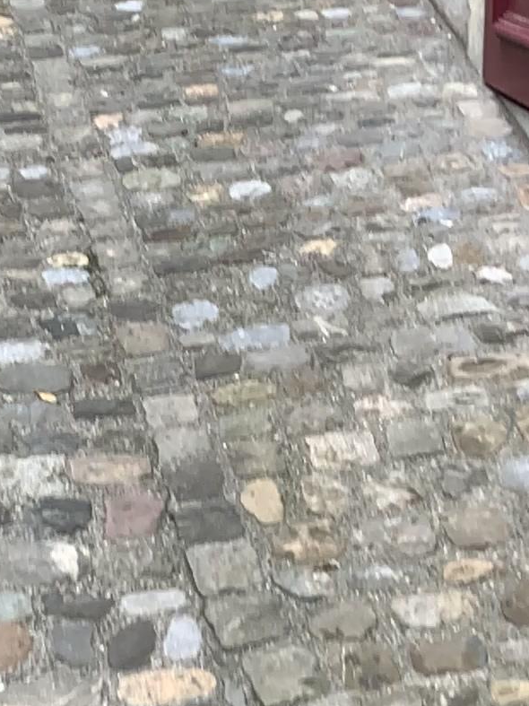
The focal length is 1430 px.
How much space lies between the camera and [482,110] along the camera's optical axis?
124 inches

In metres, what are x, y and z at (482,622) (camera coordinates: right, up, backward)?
(0.27, -0.33, -1.77)

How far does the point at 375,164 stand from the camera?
290 centimetres

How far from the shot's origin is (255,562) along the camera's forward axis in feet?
6.21

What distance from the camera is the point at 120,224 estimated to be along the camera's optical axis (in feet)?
8.86

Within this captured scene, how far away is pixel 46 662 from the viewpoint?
1.73m

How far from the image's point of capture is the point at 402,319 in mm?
2373

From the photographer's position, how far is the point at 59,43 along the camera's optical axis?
11.7 ft

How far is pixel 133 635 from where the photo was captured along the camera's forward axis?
1.78m

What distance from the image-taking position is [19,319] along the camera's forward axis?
2.40 m
